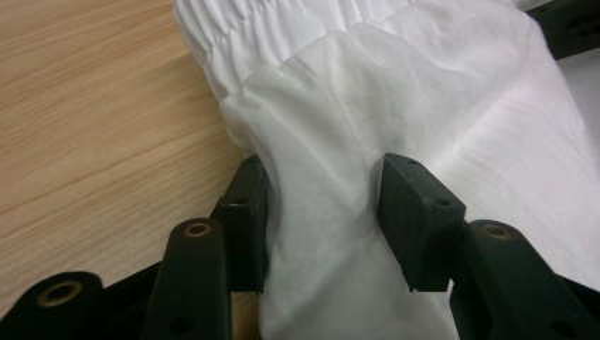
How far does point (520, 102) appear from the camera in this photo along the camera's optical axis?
0.123 meters

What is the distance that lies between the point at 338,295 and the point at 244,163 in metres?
0.047

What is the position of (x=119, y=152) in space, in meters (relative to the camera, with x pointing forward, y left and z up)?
(0.114, 0.067, 0.007)

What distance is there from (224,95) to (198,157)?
0.084 ft

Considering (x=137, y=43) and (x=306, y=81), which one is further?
(x=137, y=43)

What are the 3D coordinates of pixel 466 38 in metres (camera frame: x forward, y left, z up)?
(0.127, -0.069, 0.055)

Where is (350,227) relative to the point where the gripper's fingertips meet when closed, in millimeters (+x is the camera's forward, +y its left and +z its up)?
(-23, -5, -9)

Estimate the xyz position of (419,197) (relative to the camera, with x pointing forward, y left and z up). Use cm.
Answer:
(7.3, -2.8, -0.6)

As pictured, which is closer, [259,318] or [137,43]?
[259,318]

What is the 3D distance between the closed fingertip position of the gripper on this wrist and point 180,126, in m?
0.062

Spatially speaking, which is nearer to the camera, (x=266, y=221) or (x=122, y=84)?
(x=266, y=221)

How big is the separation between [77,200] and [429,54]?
0.459 ft

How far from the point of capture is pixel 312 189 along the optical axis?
0.300 feet

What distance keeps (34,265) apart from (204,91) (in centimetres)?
8.2

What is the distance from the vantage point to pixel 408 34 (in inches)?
4.90

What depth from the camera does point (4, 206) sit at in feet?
0.335

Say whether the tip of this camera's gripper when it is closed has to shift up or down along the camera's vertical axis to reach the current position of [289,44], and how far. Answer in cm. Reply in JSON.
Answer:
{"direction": "up", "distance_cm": 5.4}

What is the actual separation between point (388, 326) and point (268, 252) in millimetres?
38

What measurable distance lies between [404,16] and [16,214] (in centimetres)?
16.4

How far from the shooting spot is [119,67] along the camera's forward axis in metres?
0.133

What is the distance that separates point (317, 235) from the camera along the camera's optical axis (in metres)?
0.088

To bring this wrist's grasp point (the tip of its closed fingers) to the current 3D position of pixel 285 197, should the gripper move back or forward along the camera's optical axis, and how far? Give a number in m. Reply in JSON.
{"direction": "back", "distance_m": 0.024}

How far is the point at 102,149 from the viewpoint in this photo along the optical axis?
114 millimetres

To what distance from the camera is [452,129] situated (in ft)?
0.355

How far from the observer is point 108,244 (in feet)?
0.324
